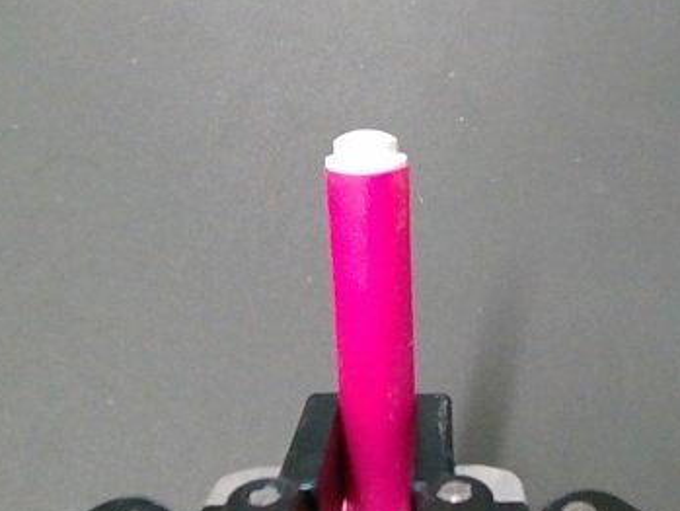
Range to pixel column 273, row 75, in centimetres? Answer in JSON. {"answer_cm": 36}
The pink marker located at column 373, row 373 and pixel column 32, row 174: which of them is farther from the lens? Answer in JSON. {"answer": "pixel column 32, row 174"}
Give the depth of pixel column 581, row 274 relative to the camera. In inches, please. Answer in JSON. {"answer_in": 12}
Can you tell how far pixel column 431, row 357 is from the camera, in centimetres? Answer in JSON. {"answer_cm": 29}
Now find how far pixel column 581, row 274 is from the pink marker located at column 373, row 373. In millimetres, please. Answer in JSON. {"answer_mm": 191}
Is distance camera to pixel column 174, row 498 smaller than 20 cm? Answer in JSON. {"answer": false}
